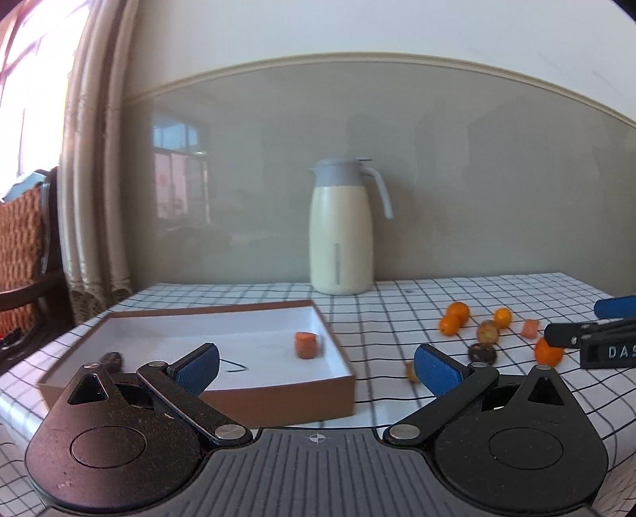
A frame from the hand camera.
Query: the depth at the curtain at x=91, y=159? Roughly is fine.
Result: It's 23 in away.
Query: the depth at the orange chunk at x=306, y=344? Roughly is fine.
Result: It's 14 in away.
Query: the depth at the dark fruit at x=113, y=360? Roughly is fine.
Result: It's 11 in away.
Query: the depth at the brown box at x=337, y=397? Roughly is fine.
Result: It's 10 in away.
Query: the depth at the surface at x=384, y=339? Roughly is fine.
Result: It's 16 in away.
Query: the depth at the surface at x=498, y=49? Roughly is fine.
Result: It's 21 in away.
